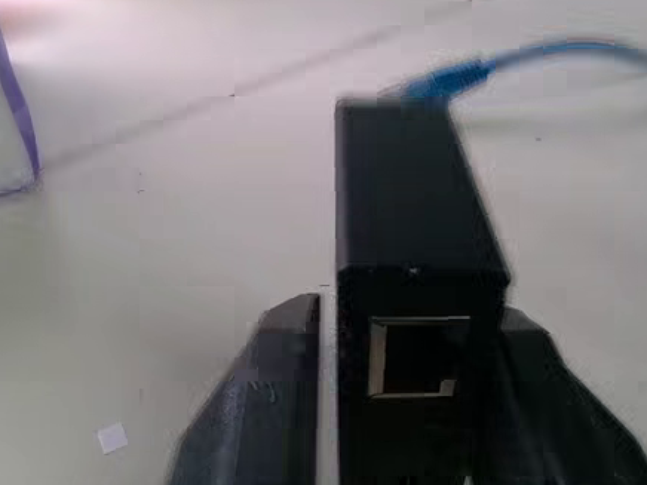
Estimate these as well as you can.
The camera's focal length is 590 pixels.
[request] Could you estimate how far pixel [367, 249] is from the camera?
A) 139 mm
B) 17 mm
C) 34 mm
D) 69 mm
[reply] D
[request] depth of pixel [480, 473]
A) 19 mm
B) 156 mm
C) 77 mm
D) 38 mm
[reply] C
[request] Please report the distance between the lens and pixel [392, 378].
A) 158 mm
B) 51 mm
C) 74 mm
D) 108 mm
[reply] C
